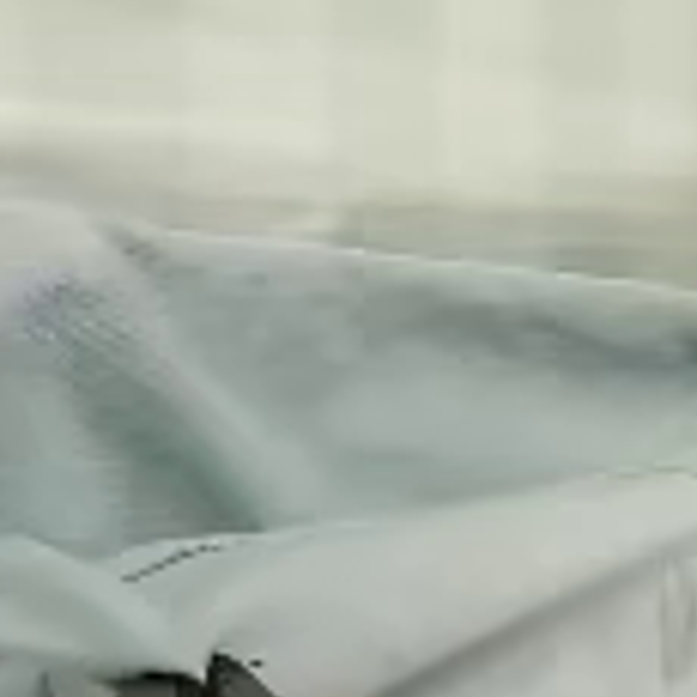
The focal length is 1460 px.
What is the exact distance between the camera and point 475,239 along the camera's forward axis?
0.34 meters

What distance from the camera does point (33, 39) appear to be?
0.25m

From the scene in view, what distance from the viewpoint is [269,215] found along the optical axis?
0.29 meters

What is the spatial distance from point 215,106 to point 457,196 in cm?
7.3

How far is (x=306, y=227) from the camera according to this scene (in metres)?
0.30

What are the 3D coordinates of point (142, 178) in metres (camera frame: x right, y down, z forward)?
(-0.037, -0.031, 0.267)

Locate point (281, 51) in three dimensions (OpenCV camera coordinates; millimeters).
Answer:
(-13, -58, 292)

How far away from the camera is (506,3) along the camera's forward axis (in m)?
0.35

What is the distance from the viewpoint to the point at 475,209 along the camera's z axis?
0.34 m

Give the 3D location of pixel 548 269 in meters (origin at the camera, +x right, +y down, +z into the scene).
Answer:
(0.047, -0.019, 0.356)

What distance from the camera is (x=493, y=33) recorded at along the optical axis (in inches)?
13.46

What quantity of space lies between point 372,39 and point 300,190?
0.128ft

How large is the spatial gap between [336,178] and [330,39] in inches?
1.10

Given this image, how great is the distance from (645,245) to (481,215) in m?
0.07

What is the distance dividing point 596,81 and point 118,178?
0.15m

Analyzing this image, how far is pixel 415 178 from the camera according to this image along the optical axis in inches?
12.69

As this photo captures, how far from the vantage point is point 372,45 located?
0.31 metres
